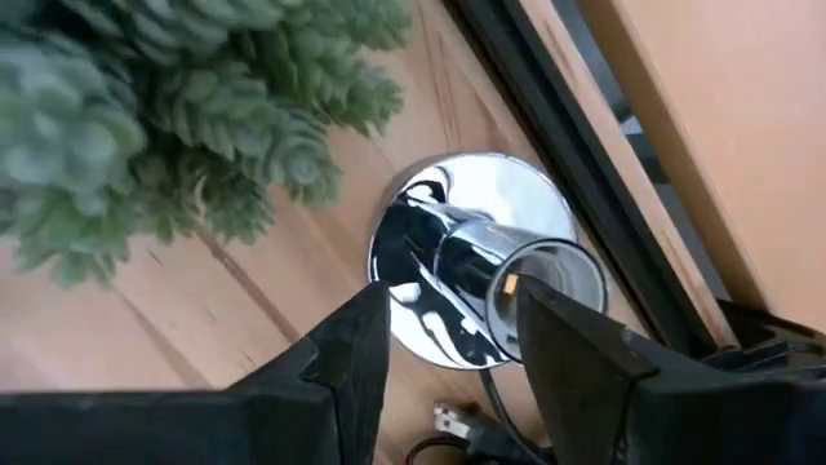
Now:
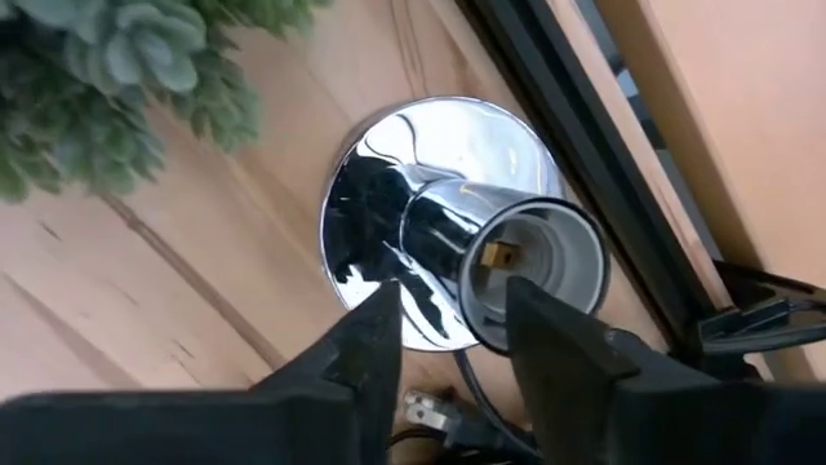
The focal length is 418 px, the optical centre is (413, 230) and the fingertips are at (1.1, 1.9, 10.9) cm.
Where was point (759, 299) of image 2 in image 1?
[761, 339]
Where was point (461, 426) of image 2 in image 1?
[483, 437]
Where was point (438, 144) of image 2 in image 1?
[469, 190]
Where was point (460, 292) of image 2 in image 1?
[487, 314]
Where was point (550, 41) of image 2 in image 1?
[553, 87]
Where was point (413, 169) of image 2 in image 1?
[447, 210]
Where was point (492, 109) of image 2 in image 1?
[516, 163]
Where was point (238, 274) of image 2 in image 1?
[298, 299]
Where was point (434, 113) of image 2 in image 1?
[467, 165]
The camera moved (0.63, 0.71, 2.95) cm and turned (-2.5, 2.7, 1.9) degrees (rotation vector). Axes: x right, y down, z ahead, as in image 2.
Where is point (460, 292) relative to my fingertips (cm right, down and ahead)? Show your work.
Same point in image 1: (487, 314)
Lens distortion: small
Corrected for the turn = (487, 314) rotated by (2.5, -2.7, -1.9) degrees = (469, 293)
Disparity in x = 469 - 460 = 9 px, too small to triangulate
Depth by eye ≈ 9.9 cm
Right of the camera = (x - centre x) * depth / focal length = (460 - 413) * 9.9 / 418 = 1.1 cm
Down from the camera = (y - centre y) * depth / focal length = (292 - 230) * 9.9 / 418 = 1.5 cm
Offset = (right, down, depth) - fingertips = (1.1, 1.5, 9.9) - (1.1, 1.9, 10.9) = (0.0, -0.4, -1.0) cm
If I closed now, would that point be between the fingertips? yes
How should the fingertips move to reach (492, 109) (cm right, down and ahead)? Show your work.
Same point in image 1: (516, 163)
Lens distortion: small
Corrected for the turn = (516, 163) rotated by (2.5, -2.7, -1.9) degrees = (494, 142)
Disparity in y = 142 - 109 = 33 px
Pixels from centre = 142 - 230 = -88 px
Depth = (focal length * move down - pixels from centre * move ahead) / disparity = (418 * 0.71 - (-88) * 2.95) / 33 = (296.78 - (-259.6)) / 33 = 556.38 / 33 = 16.9 cm
Right of the camera = (x - centre x) * depth / focal length = (492 - 413) * 16.9 / 418 = 3.2 cm
Down from the camera = (y - centre y) * depth / focal length = (109 - 230) * 16.9 / 418 = -4.9 cm
Offset = (right, down, depth) - fingertips = (3.2, -4.9, 16.9) - (1.1, 1.9, 10.9) = (2.1, -6.8, 6.0) cm
If I closed now, would that point be between the fingertips? no
